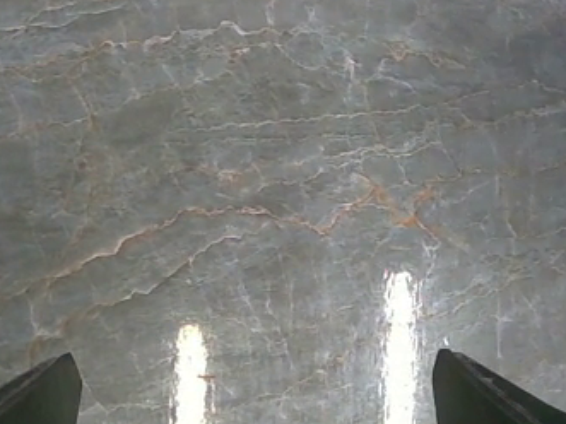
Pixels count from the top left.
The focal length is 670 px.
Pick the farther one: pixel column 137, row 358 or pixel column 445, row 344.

pixel column 445, row 344

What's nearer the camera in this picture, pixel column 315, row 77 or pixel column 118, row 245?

pixel column 118, row 245

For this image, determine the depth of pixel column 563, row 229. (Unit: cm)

38.8 centimeters

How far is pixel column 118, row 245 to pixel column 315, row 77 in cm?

12.2 centimeters

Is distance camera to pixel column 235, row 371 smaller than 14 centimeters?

no

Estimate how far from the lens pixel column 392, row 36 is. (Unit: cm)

34.5 centimeters

